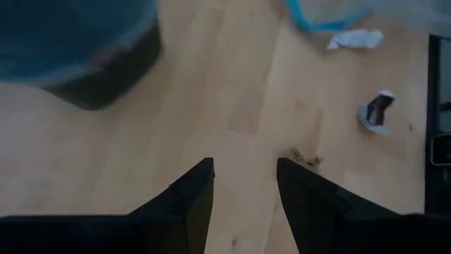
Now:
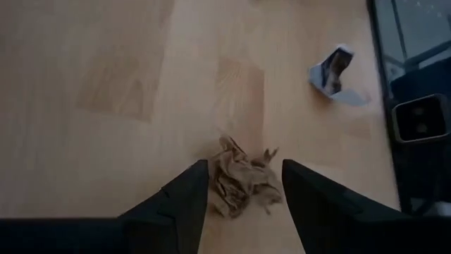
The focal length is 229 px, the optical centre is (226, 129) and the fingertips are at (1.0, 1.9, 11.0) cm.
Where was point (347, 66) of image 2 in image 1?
[388, 106]
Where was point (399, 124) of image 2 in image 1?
[434, 151]
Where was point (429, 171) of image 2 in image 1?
out of view
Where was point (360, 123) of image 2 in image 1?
[397, 147]
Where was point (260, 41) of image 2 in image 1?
[323, 88]
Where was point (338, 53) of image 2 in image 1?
[381, 98]
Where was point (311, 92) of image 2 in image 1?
[357, 123]
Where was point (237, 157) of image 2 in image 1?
[298, 158]
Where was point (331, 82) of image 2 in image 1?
[375, 116]
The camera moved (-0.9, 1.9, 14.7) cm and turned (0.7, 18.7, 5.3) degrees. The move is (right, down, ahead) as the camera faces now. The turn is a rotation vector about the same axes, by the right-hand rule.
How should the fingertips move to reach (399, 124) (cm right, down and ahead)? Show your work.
Match in image 1: (434, 151)
Lens distortion: small
With the camera's turn undone = (434, 151) rotated by (-0.7, -18.7, -5.3) degrees = (327, 137)
Disparity in x = 327 - 399 = -72 px
Pixels from centre = 327 - 226 = 101 px
Depth = (focal length * move right - pixels from centre * move ahead) / disparity = (229 * (-0.9) - 101 * 14.7) / (-72) = (-206.1 - 1484.7) / (-72) = -1690.8 / (-72) = 23.5 cm
Right of the camera ~ 18.0 cm
Down from the camera ~ -0.5 cm
Offset = (right, down, depth) - fingertips = (18.0, -0.5, 23.5) - (1.0, 1.9, 11.0) = (17.0, -2.4, 12.5) cm
Between the fingers? no
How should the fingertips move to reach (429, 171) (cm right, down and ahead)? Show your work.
Match in image 1: out of view, so can't triangulate
Depth ~ 21.8 cm
Right of the camera ~ 19.6 cm
Down from the camera ~ 4.1 cm
Offset = (right, down, depth) - fingertips = (19.6, 4.1, 21.8) - (1.0, 1.9, 11.0) = (18.6, 2.2, 10.8) cm
Between the fingers? no
